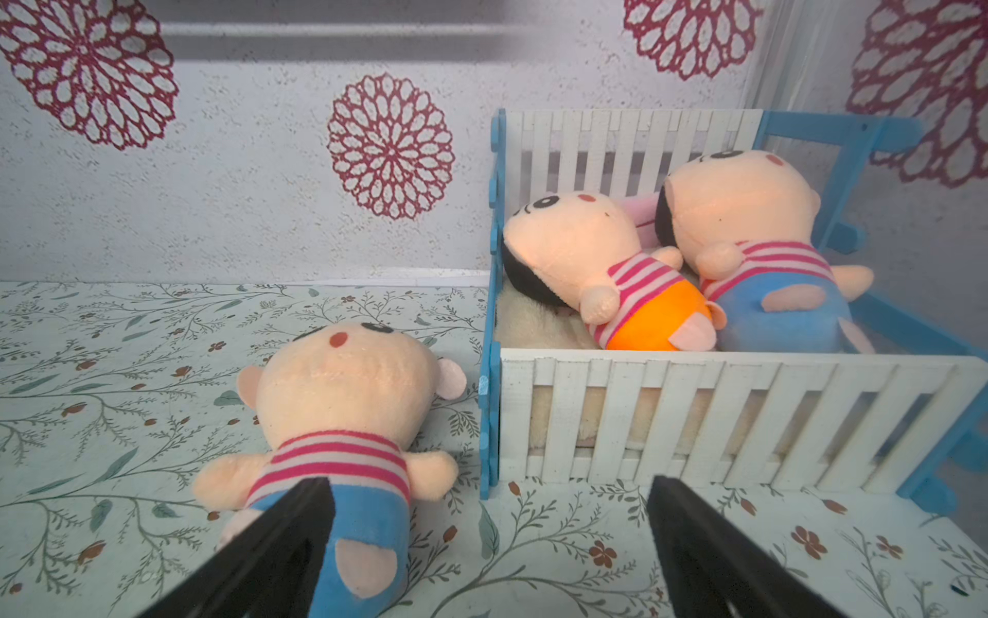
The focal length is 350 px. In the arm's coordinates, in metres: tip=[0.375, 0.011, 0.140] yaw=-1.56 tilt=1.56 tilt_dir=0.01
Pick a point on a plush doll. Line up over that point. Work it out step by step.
Plush doll: pixel (341, 393)
Spot straight below the gripper: below the image
Gap right in the image ≈ -0.086 m
Gap up in the image ≈ 0.093 m
Image right, in the arm's axes = (cos(yaw), sin(yaw)) = (cos(-1.56), sin(-1.56)) = (0.011, -1.000)
Image up, in the arm's axes = (-sin(yaw), cos(yaw)) = (1.000, 0.011)
Move = gap right * image right + gap up * image up = -0.086 * (0.011, -1.000) + 0.093 * (1.000, 0.011) = (0.092, 0.087) m
Target = tip + move = (0.375, 0.011) + (0.092, 0.087) = (0.467, 0.098) m
Length of the move = sqrt(0.092^2 + 0.087^2) = 0.127 m
Lined up before the move (within 0.02 m)? 0.127 >= 0.02, so no
